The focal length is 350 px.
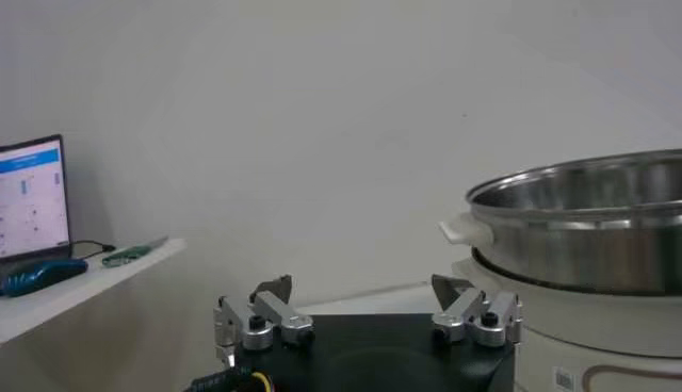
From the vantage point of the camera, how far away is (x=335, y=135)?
2.306 feet

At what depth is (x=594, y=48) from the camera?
2.100ft

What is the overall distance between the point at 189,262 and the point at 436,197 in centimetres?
54.8

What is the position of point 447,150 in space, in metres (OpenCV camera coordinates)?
(0.202, -0.096, 0.689)

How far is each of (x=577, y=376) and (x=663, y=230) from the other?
0.155 metres

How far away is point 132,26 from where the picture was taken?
0.705 m

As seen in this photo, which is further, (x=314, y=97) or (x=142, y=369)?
(x=142, y=369)

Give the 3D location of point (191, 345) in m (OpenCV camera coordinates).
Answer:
(-0.349, 0.333, 0.793)

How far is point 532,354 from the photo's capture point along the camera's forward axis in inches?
13.86

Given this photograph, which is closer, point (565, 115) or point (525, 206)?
point (525, 206)

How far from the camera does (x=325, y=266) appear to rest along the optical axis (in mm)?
744

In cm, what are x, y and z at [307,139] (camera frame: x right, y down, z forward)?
(-7.5, -12.2, 70.8)

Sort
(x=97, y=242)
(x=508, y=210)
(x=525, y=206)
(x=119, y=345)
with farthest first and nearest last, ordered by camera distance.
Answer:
1. (x=119, y=345)
2. (x=97, y=242)
3. (x=525, y=206)
4. (x=508, y=210)

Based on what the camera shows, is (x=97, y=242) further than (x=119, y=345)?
No

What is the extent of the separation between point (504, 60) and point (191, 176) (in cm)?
66.7

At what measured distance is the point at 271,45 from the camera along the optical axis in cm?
68.9

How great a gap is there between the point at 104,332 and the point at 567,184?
0.987 metres

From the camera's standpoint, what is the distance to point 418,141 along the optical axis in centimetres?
69.1

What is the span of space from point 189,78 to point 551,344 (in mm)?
747

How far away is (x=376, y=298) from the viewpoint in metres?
0.709

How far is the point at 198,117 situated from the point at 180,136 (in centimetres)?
5.7

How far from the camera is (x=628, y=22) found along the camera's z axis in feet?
2.065

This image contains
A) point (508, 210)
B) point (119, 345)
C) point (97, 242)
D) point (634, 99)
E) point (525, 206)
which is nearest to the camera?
point (508, 210)
